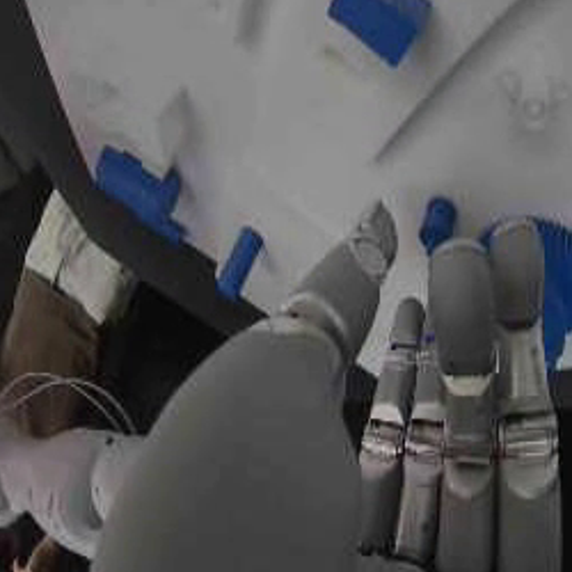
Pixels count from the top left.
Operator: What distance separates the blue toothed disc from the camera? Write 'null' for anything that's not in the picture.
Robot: 9.7 cm or so.
